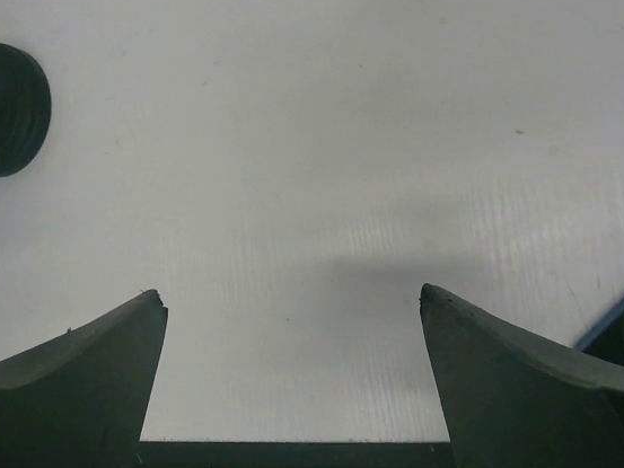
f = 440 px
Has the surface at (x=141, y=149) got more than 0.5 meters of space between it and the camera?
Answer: nope
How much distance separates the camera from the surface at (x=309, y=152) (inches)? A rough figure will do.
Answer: 12 inches
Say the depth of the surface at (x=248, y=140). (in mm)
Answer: 304 millimeters
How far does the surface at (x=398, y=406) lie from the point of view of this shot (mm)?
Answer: 276 millimeters
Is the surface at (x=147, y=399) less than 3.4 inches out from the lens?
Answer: nope
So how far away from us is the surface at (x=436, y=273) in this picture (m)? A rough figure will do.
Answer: 0.27 meters
